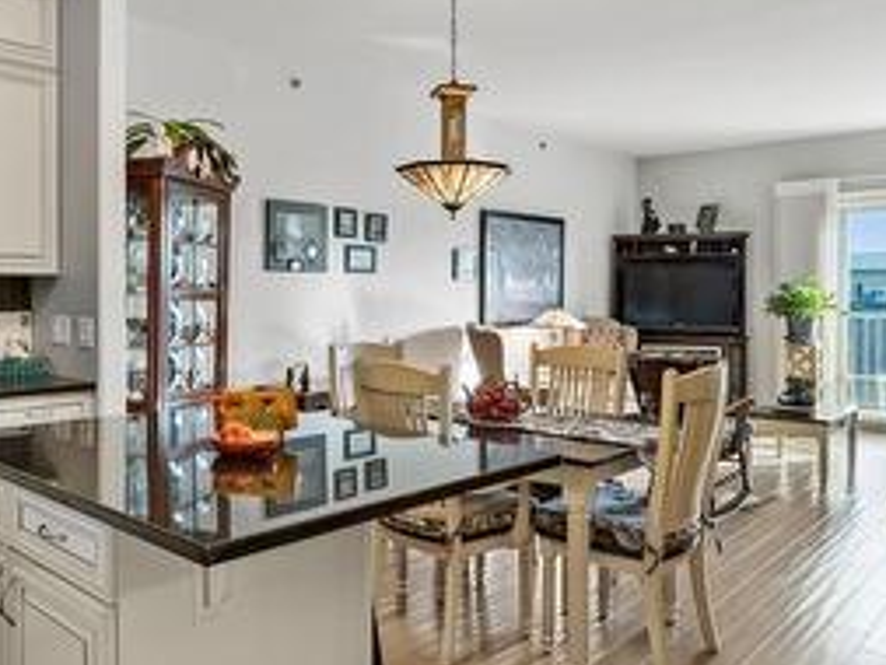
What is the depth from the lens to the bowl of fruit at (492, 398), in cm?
321.5
